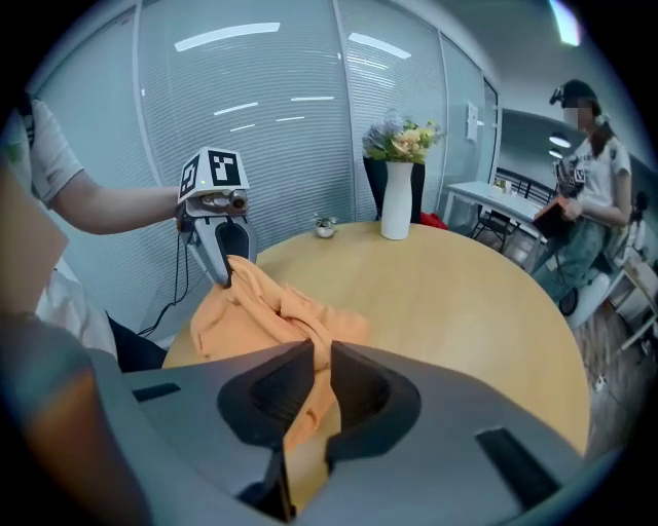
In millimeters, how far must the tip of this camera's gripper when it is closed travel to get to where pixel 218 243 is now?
180

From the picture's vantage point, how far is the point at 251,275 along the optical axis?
0.626ft

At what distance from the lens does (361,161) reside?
856 mm

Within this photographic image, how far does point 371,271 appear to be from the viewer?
0.38m

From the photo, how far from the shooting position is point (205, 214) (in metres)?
0.17

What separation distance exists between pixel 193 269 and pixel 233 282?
89.0 centimetres

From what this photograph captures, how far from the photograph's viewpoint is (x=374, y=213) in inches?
44.26

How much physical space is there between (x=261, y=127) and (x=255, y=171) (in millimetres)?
221

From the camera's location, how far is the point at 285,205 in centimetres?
84.8

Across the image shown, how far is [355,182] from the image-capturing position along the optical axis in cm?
92.6

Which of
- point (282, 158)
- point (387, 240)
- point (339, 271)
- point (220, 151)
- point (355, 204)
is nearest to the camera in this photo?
point (220, 151)

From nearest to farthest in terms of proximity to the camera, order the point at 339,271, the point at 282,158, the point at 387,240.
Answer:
1. the point at 339,271
2. the point at 387,240
3. the point at 282,158

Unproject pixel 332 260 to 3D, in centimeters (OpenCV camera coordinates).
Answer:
(2.0, -1.4, 43.3)

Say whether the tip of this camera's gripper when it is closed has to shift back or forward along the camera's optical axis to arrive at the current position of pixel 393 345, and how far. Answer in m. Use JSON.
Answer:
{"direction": "forward", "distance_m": 0.120}

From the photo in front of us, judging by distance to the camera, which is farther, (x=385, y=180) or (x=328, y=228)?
(x=385, y=180)

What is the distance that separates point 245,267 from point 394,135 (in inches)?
15.52

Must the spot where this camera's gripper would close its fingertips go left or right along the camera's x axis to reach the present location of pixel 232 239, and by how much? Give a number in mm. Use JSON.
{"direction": "left", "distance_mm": 152}

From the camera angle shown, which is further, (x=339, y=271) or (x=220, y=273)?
(x=339, y=271)

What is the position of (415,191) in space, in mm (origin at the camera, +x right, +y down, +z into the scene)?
(354, -290, 521)

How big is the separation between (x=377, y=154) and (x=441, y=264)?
34.2 cm

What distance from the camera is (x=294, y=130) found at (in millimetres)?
639

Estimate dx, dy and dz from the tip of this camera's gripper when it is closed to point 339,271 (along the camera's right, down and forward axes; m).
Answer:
(0.044, -0.037, 0.286)

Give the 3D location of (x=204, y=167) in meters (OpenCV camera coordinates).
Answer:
(-0.158, -0.127, 0.150)

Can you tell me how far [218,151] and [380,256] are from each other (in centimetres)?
42.6

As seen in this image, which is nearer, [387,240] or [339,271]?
[339,271]

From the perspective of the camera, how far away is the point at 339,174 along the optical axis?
86.7cm

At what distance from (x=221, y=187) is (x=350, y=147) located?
0.91 m
